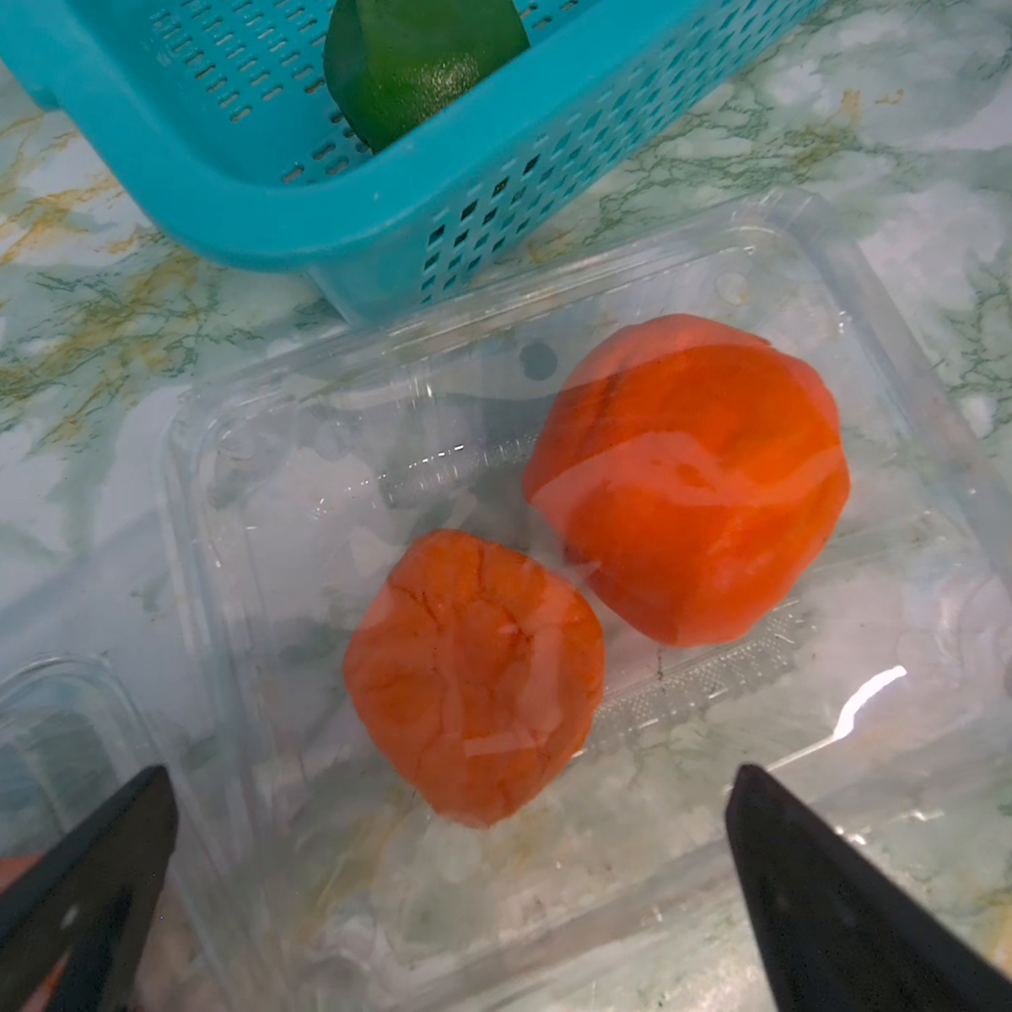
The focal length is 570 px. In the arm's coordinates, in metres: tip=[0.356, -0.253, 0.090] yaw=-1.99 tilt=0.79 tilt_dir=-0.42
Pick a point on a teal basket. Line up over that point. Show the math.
Teal basket: at (190, 86)
Where the gripper would land: (440, 765)
Error right in the picture ≈ -0.104 m
Error up in the picture ≈ 0.236 m
Picture right, in the arm's axes = (cos(yaw), sin(yaw)) = (cos(-1.99), sin(-1.99)) = (-0.407, -0.913)
Picture up, in the arm's axes = (-sin(yaw), cos(yaw)) = (0.913, -0.407)
Move = error right · picture right + error up · picture up = -0.104 · (-0.407, -0.913) + 0.236 · (0.913, -0.407) = (0.258, -0.001) m
New position = tip + move = (0.356, -0.253) + (0.258, -0.001) = (0.614, -0.254) m
Length of the move = √(0.258² + (-0.001)²) = 0.258 m
Lined up already (within 0.02 m)? 0.258 ≥ 0.02, so no
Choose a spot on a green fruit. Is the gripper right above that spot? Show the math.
Green fruit: at (409, 54)
Where the gripper would land: (440, 765)
Error right in the picture ≈ -0.009 m
Error up in the picture ≈ 0.175 m
Picture right, in the arm's axes = (cos(yaw), sin(yaw)) = (cos(-1.99), sin(-1.99)) = (-0.407, -0.913)
Picture up, in the arm's axes = (-sin(yaw), cos(yaw)) = (0.913, -0.407)
Move = error right · picture right + error up · picture up = -0.009 · (-0.407, -0.913) + 0.175 · (0.913, -0.407) = (0.163, -0.063) m
New position = tip + move = (0.356, -0.253) + (0.163, -0.063) = (0.519, -0.316) m
Length of the move = √(0.163² + (-0.063)²) = 0.175 m
Lined up (within 0.02 m)? 0.175 ≥ 0.02, so no
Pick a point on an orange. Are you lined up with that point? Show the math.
Orange: at (685, 476)
Where the gripper would land: (440, 765)
Error right in the picture ≈ 0.053 m
Error up in the picture ≈ 0.056 m
Picture right, in the arm's axes = (cos(yaw), sin(yaw)) = (cos(-1.99), sin(-1.99)) = (-0.407, -0.913)
Picture up, in the arm's axes = (-sin(yaw), cos(yaw)) = (0.913, -0.407)
Move = error right · picture right + error up · picture up = 0.053 · (-0.407, -0.913) + 0.056 · (0.913, -0.407) = (0.030, -0.071) m
New position = tip + move = (0.356, -0.253) + (0.030, -0.071) = (0.386, -0.324) m
Length of the move = √(0.030² + (-0.071)²) = 0.077 m
Lined up (within 0.02 m)? 0.077 ≥ 0.02, so no
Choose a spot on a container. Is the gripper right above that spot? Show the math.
Container: at (898, 680)
Where the gripper would land: (440, 765)
Error right in the picture ≈ 0.139 m
Error up in the picture ≈ 0.017 m
Picture right, in the arm's axes = (cos(yaw), sin(yaw)) = (cos(-1.99), sin(-1.99)) = (-0.407, -0.913)
Picture up, in the arm's axes = (-sin(yaw), cos(yaw)) = (0.913, -0.407)
Move = error right · picture right + error up · picture up = 0.139 · (-0.407, -0.913) + 0.017 · (0.913, -0.407) = (-0.041, -0.134) m
New position = tip + move = (0.356, -0.253) + (-0.041, -0.134) = (0.315, -0.387) m
Length of the move = √((-0.041)² + (-0.134)²) = 0.140 m
Lined up (within 0.02 m)? 0.140 ≥ 0.02, so no
